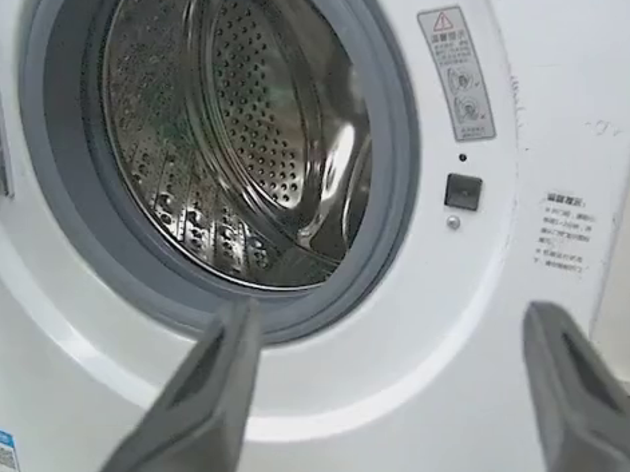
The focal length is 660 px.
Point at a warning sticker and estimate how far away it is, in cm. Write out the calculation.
Position in the image: (443, 22)
Edges: (438, 8), (480, 139)
Size in pixels = sqrt((480 - 438)^2 + (139 - 8)^2) = 138 px
True size ≈ 8.1 cm
Distance from the camera = focal length * true size / size in pixels = 660 * 8.1 / 138 = 38.7 cm
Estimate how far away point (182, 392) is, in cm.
9.4
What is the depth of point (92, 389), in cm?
60.3
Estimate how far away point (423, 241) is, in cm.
44.8
